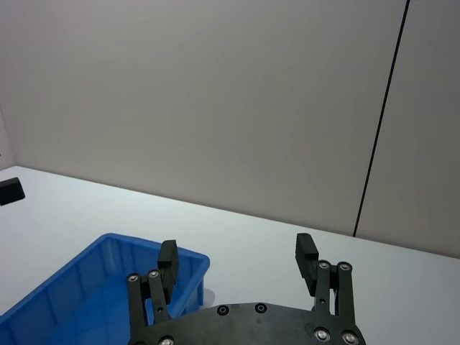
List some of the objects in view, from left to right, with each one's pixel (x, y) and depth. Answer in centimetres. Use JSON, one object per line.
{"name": "blue plastic bin", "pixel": [85, 302], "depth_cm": 39.8}
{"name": "black plastic part", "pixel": [167, 260], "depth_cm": 13.5}
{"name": "black plastic part", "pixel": [307, 254], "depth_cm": 13.7}

